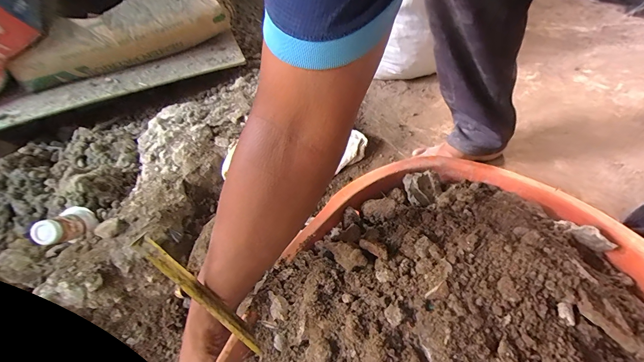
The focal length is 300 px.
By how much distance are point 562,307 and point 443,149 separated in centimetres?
40.1

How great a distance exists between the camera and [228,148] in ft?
1.965

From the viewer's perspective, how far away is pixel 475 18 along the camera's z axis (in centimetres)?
39.8

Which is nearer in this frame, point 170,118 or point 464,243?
point 464,243

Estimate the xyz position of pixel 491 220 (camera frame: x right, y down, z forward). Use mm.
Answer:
(192, 45, 343)

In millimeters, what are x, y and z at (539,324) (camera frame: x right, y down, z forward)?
(186, 122, 258)

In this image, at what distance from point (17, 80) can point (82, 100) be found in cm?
18.2

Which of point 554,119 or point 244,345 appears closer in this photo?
point 244,345

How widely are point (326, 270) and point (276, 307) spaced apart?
0.221ft

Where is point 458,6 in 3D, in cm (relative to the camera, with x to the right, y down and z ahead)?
(17.4, -22.2, 38.6)

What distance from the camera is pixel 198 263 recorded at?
0.473 m

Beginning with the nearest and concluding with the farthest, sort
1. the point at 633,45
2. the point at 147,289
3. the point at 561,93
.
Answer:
the point at 147,289, the point at 561,93, the point at 633,45

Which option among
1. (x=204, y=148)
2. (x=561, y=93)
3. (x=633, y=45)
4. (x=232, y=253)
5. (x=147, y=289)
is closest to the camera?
(x=232, y=253)

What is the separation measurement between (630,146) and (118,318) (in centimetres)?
101.9

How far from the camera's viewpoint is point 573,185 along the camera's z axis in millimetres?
587

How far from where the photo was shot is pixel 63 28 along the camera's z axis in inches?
26.88

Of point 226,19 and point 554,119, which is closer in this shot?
point 554,119

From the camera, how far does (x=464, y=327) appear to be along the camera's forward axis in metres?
0.254

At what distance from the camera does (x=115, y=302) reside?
45.6 centimetres

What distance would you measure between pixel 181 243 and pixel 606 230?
60.3 centimetres

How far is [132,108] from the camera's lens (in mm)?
864

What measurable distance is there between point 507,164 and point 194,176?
647 mm

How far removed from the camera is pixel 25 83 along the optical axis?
0.735 meters
